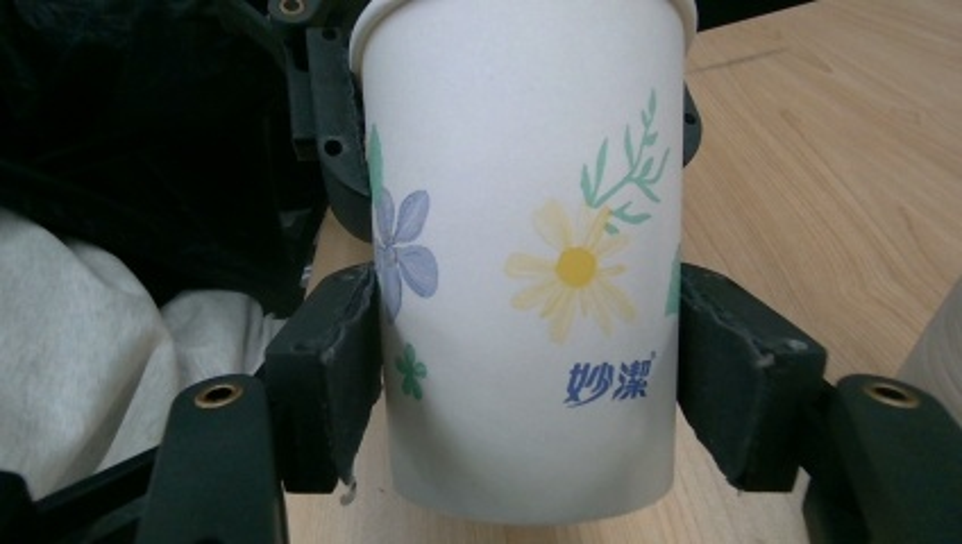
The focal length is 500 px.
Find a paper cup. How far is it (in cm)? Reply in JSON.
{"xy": [522, 91], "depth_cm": 7.4}
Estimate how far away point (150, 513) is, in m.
0.049
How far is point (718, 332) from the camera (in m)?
0.077
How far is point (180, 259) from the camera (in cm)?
31.9
